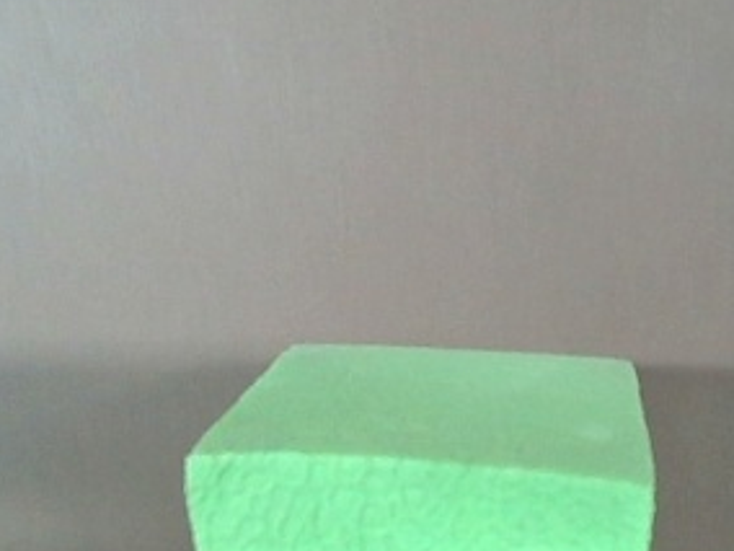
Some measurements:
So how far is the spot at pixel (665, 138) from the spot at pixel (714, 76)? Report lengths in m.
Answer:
about 0.017 m
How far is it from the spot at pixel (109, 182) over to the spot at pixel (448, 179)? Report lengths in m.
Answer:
about 0.079 m
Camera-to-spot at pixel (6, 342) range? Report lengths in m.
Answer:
about 0.248 m
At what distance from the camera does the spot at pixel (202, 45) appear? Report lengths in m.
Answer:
about 0.234 m
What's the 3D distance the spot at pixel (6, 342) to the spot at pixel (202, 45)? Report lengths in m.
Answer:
about 0.084 m
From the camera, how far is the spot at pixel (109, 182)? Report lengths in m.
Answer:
about 0.241 m
